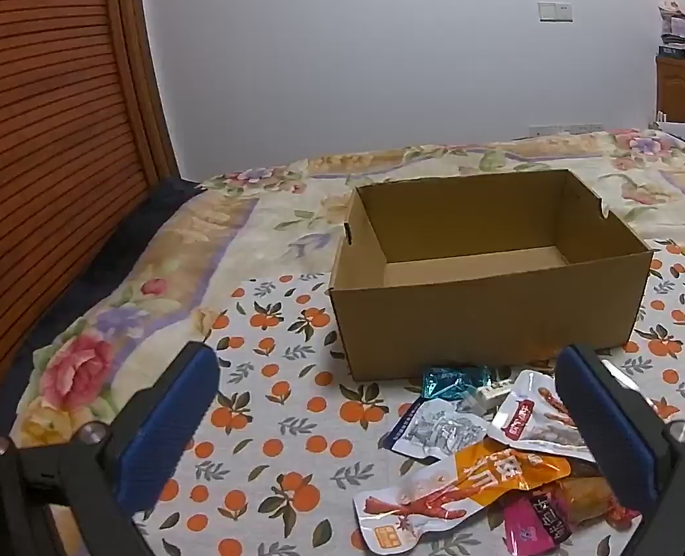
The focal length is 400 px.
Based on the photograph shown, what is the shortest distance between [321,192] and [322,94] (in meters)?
1.00

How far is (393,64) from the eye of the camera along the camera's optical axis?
1619 millimetres

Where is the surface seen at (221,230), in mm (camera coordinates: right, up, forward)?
(-252, 93, 805)

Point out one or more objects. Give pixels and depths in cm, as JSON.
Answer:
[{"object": "pink wrapper", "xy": [537, 525], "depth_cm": 23.8}, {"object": "open brown cardboard box", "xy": [492, 293], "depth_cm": 33.2}, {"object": "orange-print cloth", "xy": [275, 502], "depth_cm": 31.0}, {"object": "small teal foil wrapper", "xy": [454, 380], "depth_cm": 37.5}]

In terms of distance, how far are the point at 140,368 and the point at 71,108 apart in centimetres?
57.3

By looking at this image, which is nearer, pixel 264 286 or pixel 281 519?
pixel 281 519

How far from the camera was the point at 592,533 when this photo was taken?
0.22 metres

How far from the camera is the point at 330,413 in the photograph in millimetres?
389

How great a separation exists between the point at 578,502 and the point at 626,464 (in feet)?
0.75

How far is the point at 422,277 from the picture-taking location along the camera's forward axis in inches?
21.81

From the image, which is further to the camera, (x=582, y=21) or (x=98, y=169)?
(x=582, y=21)

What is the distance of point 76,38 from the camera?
1.985 ft

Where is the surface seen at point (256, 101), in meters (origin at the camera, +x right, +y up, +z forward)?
(-0.431, 0.835, 1.772)

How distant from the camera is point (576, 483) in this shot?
0.760 ft

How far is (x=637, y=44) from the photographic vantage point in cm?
133.5

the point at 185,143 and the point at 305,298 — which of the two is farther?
the point at 185,143

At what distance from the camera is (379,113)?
175.6 cm

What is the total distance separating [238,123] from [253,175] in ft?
3.03
